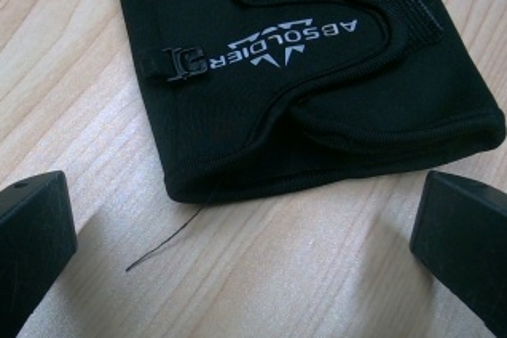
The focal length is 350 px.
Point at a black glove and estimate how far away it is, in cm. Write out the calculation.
Location: (308, 93)
Opposite edges: (145, 101), (493, 101)
Size in the image = 493 - 145 = 348 px
Physical size ≈ 9.7 cm
Distance from the camera = focal length × physical size / size in the image = 350 × 9.7 / 348 = 9.8 cm
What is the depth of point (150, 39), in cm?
11.4
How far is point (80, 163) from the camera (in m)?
0.105
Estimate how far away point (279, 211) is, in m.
0.100
